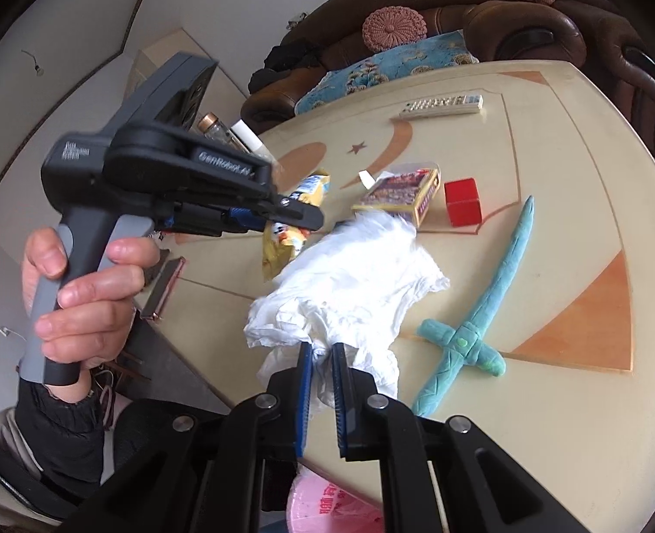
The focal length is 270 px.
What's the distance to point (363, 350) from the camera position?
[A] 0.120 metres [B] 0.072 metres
A

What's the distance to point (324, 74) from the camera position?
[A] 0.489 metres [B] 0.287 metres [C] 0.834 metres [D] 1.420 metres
D

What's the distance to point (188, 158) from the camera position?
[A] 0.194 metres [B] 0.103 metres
B

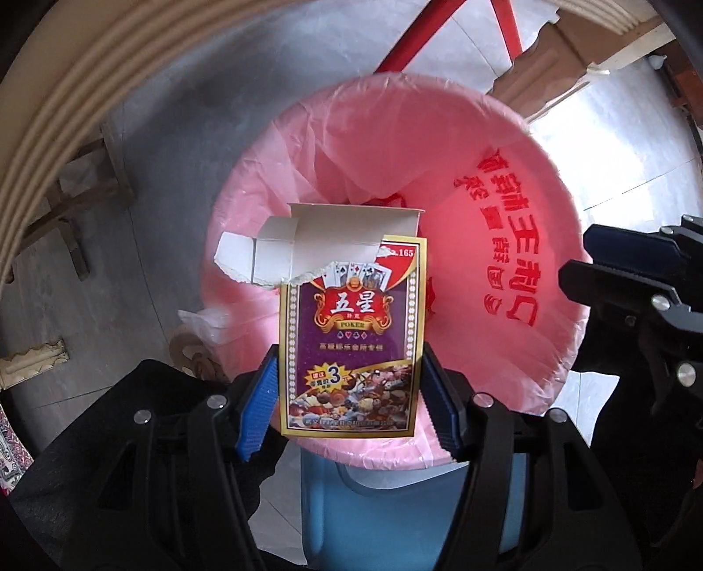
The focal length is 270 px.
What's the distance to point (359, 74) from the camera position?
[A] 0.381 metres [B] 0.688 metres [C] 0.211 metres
A

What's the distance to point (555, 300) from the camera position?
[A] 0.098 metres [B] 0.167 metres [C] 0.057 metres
B

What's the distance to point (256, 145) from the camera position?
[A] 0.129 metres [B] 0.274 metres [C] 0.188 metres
A

